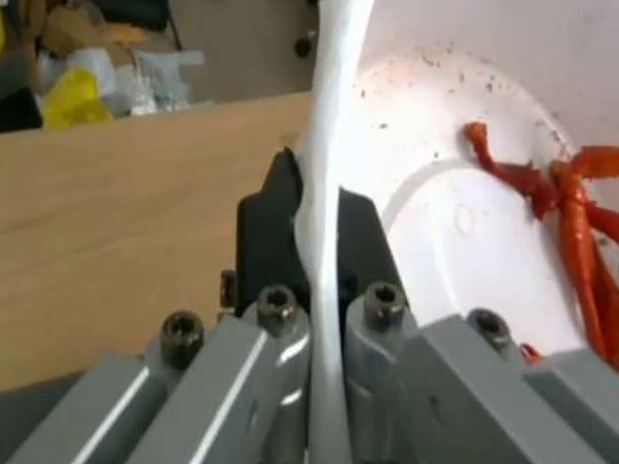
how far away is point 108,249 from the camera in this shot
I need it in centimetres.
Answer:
Somewhere near 53.5 cm.
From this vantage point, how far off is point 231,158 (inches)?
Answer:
It's 26.0 in away.
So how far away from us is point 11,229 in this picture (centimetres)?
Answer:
It's 50.7 cm away.
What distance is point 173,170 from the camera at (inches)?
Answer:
I'd say 24.4 in.
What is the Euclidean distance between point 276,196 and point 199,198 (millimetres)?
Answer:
I get 493 mm.
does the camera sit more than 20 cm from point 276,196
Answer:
No
